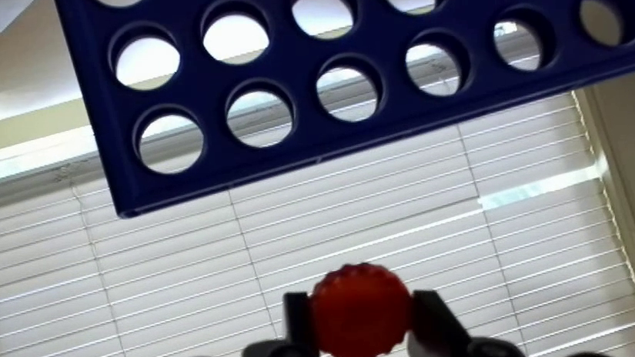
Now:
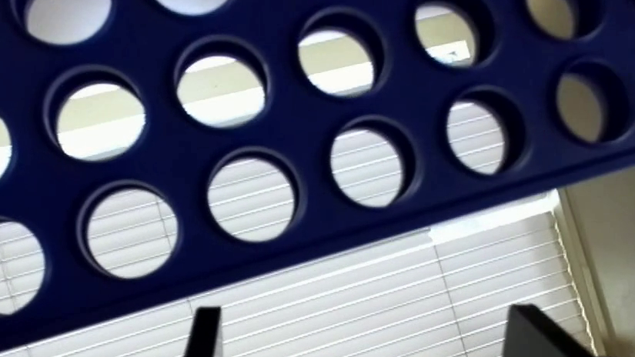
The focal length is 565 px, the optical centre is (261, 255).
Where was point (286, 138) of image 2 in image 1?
[372, 45]
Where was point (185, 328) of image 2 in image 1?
[249, 288]
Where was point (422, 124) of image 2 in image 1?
[475, 33]
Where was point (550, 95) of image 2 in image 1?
[575, 8]
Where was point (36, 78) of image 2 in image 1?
[195, 6]
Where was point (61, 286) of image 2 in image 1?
[214, 152]
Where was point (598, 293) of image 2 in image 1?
out of view
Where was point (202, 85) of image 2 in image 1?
hidden
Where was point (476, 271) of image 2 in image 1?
[525, 236]
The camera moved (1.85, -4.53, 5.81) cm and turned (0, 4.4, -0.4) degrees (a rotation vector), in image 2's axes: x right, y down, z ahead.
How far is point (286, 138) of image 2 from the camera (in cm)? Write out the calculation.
In image 1: (372, 45)
Lens distortion: small
Corrected for the turn = (372, 45) rotated by (0, -4.4, 0.4) degrees = (329, 48)
Parallax in y = 48 - 138 = -90 px
Pixels from centre = 48 - 255 = -207 px
Depth = (focal length · move down - pixels from centre · move ahead) / parallax = (565 · (-4.53) - (-207) · 5.81) / (-90) = (-2559.45 - (-1202.67)) / (-90) = -1356.78 / (-90) = 15.1 cm
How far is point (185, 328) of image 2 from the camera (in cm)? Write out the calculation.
In image 1: (249, 288)
Lens distortion: small
Corrected for the turn = (249, 288) rotated by (0, -4.4, 0.4) degrees = (205, 288)
Parallax in y = 288 - 328 = -40 px
Pixels from centre = 288 - 255 = 33 px
Depth = (focal length · move down - pixels from centre · move ahead) / parallax = (565 · (-4.53) - 33 · 5.81) / (-40) = (-2559.45 - 191.73) / (-40) = -2751.18 / (-40) = 68.8 cm
